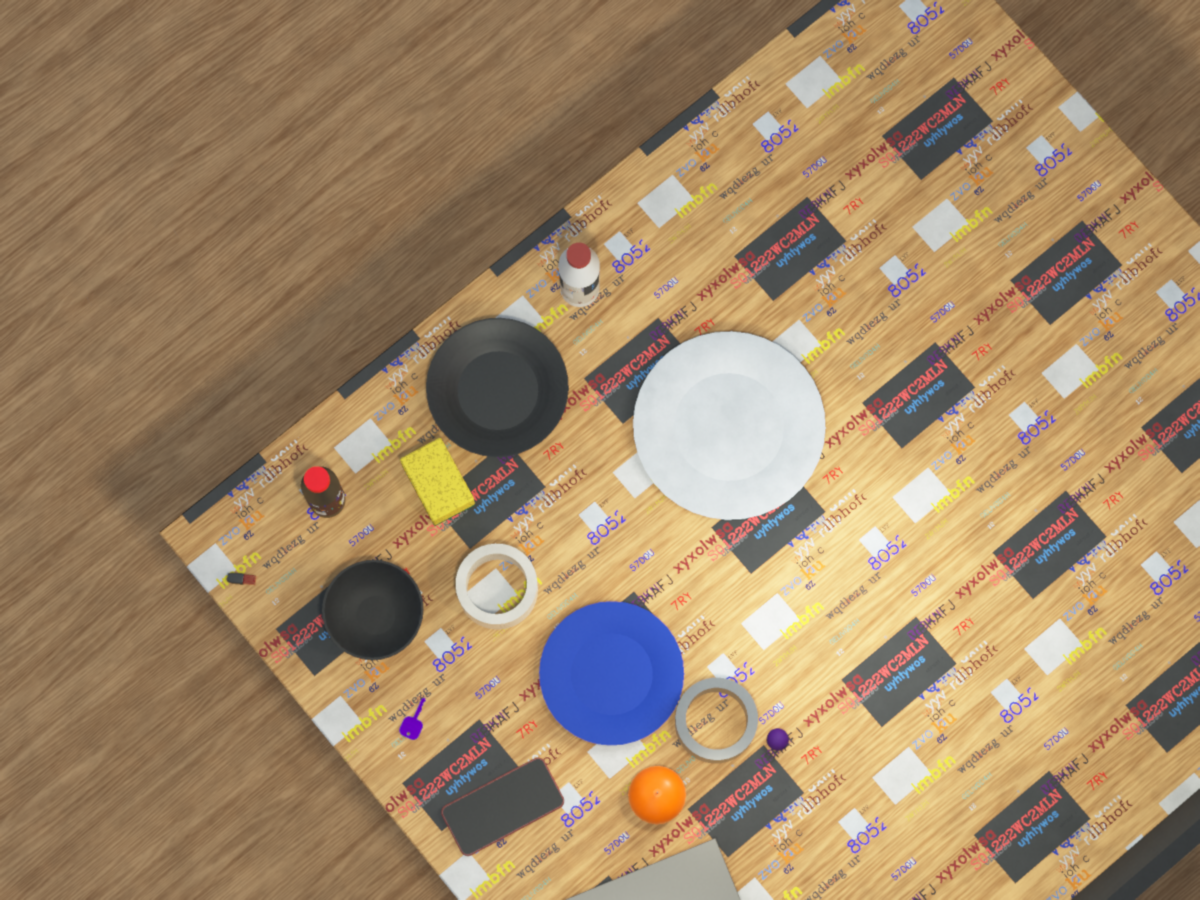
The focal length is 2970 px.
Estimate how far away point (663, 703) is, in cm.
366.9
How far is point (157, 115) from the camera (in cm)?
457.1
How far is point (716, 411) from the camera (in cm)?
374.9
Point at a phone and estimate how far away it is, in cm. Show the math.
Position in the image: (502, 806)
Opposite edges: (452, 833), (553, 779)
Apparent size = sqrt((553 - 452)^2 + (833 - 779)^2) = 115 px
Real size ≈ 14.1 cm
Distance from the camera = focal length * real size / apparent size = 2970 * 14.1 / 115 = 364.1 cm
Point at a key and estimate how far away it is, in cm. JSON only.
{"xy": [412, 724], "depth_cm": 367.3}
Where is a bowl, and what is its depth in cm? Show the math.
Position in the image: (372, 610)
Opposite edges: (322, 610), (423, 610)
Apparent size = 423 - 322 = 101 px
Real size ≈ 12.5 cm
Distance from the camera = focal length * real size / apparent size = 2970 * 12.5 / 101 = 367.6 cm
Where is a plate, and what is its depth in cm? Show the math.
Position in the image: (497, 387)
Opposite edges: (426, 387), (568, 387)
Apparent size = 568 - 426 = 142 px
Real size ≈ 17.9 cm
Distance from the camera = focal length * real size / apparent size = 2970 * 17.9 / 142 = 374.4 cm
